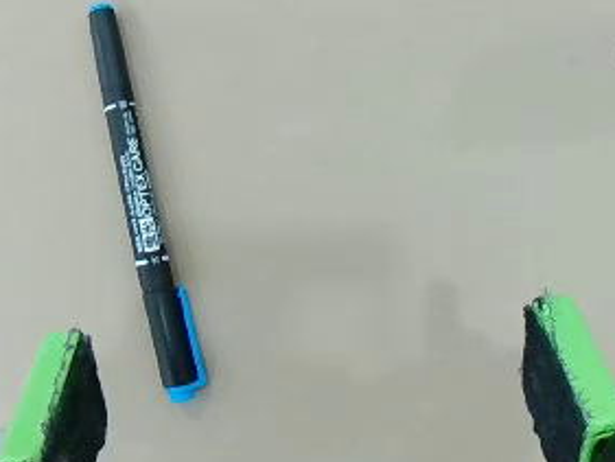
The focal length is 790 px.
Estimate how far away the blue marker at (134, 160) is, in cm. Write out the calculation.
Real size ≈ 13.2 cm
Opposite edges: (98, 4), (189, 399)
Size in the image = √((189 − 98)² + (399 − 4)²) = 405 px
Distance = focal length × real size ÷ size in the image = 790 × 13.2 ÷ 405 = 25.7 cm
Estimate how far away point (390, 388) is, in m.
0.239
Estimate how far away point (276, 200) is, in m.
0.251
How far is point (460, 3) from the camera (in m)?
0.247
